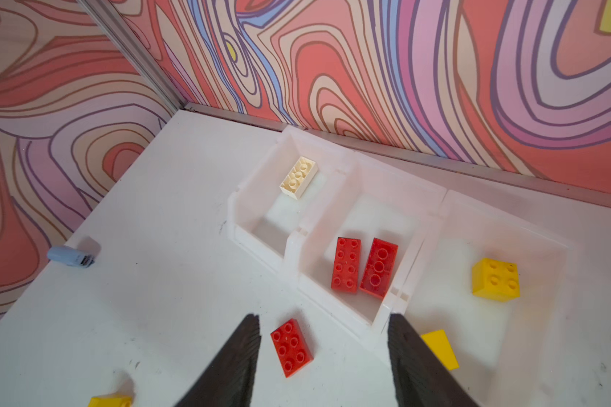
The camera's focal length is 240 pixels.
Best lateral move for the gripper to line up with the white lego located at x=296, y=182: left.
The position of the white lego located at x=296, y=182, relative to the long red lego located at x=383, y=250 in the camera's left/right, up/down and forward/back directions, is 12 cm left, 8 cm up and 9 cm forward.
